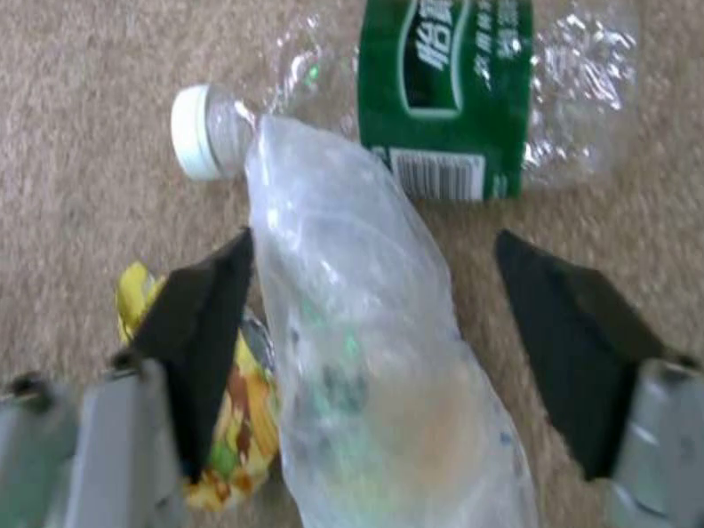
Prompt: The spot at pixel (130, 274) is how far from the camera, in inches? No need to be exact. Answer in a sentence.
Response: The camera sees the spot at pixel (130, 274) at a depth of 8 inches.

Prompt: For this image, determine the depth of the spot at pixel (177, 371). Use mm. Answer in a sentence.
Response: Seen from the camera, the spot at pixel (177, 371) lies at a depth of 75 millimeters.

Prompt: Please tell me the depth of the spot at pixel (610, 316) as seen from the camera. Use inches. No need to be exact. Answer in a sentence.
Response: From the lens, the spot at pixel (610, 316) is about 3 inches away.

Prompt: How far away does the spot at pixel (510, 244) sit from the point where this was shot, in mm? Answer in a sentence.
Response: The range from the camera to the spot at pixel (510, 244) is 117 millimeters.

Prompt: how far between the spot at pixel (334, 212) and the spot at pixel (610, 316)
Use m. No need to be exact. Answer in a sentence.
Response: The distance separating the spot at pixel (334, 212) and the spot at pixel (610, 316) is roughly 0.07 meters.

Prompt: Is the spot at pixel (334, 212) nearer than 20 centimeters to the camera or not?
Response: Yes.

